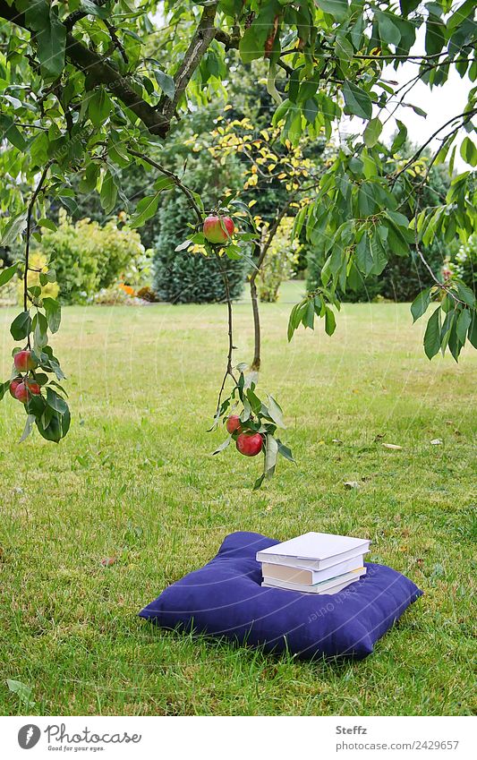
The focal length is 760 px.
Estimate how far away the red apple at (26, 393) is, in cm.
161.3
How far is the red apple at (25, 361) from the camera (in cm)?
162.0
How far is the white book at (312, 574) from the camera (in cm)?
201.0
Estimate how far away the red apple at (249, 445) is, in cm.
153.3
